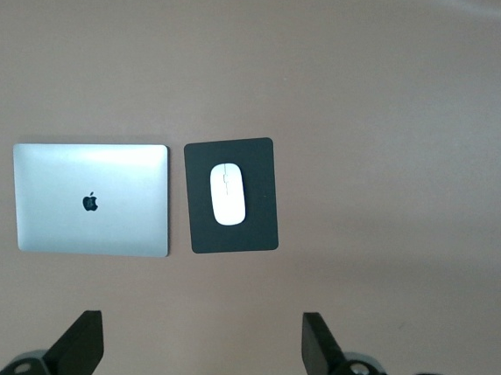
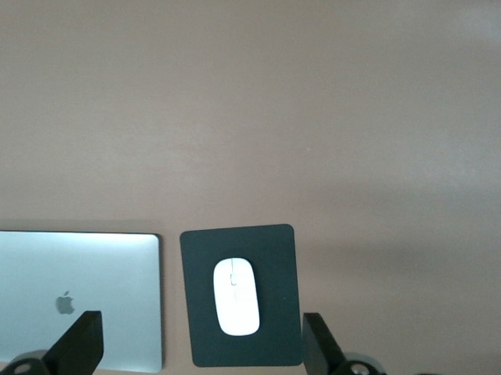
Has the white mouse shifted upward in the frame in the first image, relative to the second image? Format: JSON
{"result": "yes"}

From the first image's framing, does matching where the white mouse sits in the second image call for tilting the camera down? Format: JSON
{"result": "no"}

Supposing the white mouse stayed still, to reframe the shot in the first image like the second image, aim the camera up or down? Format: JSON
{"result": "up"}

